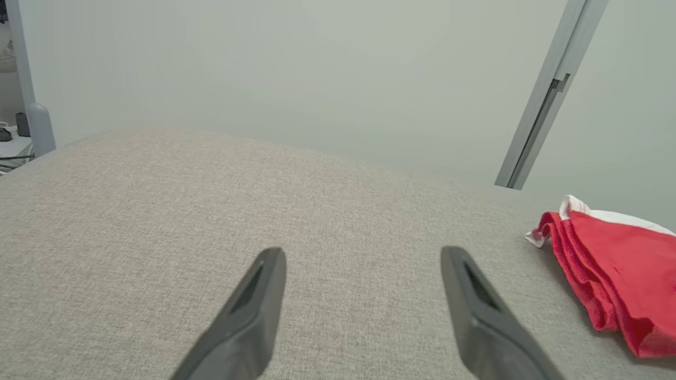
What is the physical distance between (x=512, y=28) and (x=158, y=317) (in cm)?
73.7

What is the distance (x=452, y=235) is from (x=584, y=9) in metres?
0.60

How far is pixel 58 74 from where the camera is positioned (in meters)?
0.84

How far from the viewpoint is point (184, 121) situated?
85.1 cm

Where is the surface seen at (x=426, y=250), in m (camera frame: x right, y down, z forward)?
(0.075, 0.052, 0.325)

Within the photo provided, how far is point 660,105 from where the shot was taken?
0.74 metres

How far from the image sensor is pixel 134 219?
1.033 feet

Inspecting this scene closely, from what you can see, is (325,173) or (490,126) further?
(490,126)

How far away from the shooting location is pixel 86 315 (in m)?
0.23

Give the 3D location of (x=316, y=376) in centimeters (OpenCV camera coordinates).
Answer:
(-1.2, 10.3, 20.8)

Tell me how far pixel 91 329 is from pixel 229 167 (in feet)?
0.78

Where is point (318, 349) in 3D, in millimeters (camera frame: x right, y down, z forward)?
(-12, 93, 223)

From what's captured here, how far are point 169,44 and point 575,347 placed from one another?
82.5 centimetres

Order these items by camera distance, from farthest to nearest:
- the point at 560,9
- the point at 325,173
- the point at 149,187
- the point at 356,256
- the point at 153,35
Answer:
the point at 153,35
the point at 560,9
the point at 325,173
the point at 149,187
the point at 356,256

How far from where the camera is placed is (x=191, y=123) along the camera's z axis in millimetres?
853

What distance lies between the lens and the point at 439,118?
0.79 metres

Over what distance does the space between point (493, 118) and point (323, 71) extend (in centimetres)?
34.9

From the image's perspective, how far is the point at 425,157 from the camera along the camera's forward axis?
2.723 ft

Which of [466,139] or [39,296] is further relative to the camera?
[466,139]

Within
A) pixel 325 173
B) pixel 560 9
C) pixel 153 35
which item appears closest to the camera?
pixel 325 173

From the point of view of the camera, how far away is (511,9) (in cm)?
69.9

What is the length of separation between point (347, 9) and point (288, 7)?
106 mm

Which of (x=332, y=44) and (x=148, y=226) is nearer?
(x=148, y=226)
